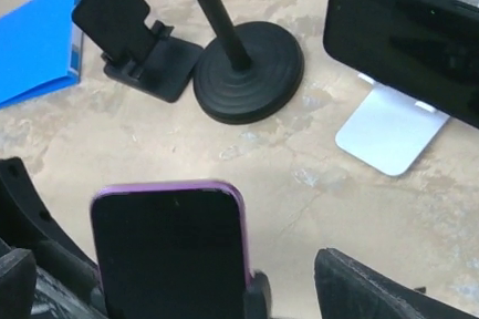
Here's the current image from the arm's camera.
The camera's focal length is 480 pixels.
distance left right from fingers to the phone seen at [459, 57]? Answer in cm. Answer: 18.3 cm to the right
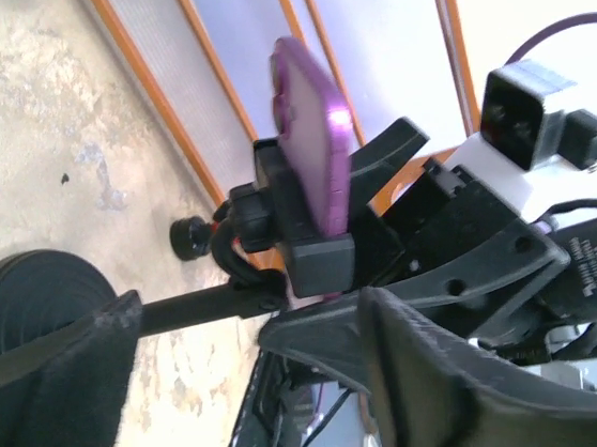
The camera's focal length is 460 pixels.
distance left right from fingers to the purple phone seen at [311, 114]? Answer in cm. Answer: 1.7 cm to the right
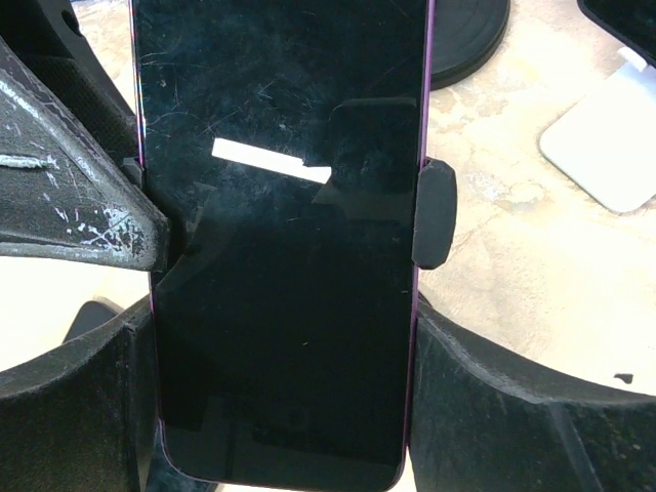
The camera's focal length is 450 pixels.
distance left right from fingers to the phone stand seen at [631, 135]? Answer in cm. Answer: 20.1 cm to the right
